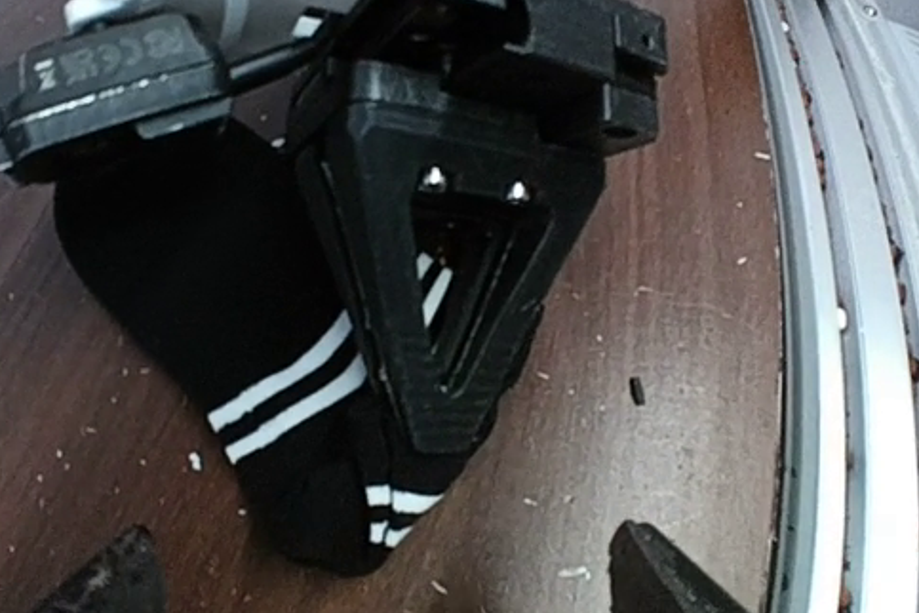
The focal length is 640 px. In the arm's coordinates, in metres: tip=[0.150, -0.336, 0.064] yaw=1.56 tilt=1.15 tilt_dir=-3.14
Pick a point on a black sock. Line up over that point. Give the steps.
Black sock: pixel (193, 240)
Spot straight below the gripper: (397, 605)
Error right in the image ~ -0.061 m
Error up in the image ~ 0.100 m
Image right, in the arm's axes = (cos(yaw), sin(yaw)) = (cos(1.56), sin(1.56)) = (0.011, 1.000)
Image up, in the arm's axes = (-sin(yaw), cos(yaw)) = (-1.000, 0.011)
Move = error right * image right + error up * image up = -0.061 * (0.011, 1.000) + 0.100 * (-1.000, 0.011) = (-0.101, -0.060) m
Goal = tip + move = (0.150, -0.336) + (-0.101, -0.060) = (0.049, -0.396) m
Distance to move = sqrt((-0.101)**2 + (-0.060)**2) = 0.117 m
Already lined up (within 0.02 m)? 0.117 >= 0.02, so no
